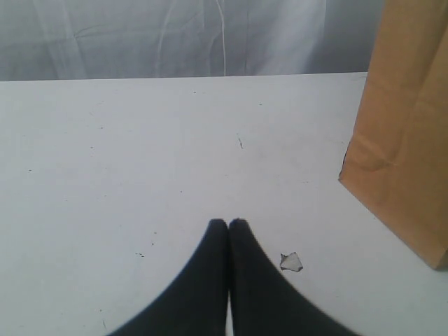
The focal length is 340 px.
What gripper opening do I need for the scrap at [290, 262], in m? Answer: 0.019
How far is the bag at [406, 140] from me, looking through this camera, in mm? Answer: 313
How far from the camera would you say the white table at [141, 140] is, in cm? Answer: 49.9
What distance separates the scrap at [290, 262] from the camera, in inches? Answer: 12.5
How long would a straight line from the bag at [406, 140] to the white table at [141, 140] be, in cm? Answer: 33.9
